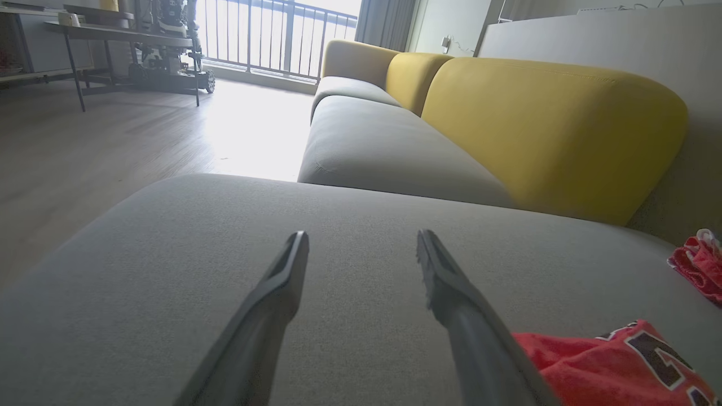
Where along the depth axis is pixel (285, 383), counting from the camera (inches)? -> Around 7.4 inches
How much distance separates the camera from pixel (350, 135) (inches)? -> Around 32.2 inches
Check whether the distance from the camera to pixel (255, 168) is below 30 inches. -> No
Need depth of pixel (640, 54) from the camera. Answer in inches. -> Around 29.9 inches
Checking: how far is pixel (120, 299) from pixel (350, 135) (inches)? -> Around 27.3 inches
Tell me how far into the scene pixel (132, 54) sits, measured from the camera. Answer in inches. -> Around 90.9 inches
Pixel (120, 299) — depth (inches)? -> Around 8.6 inches
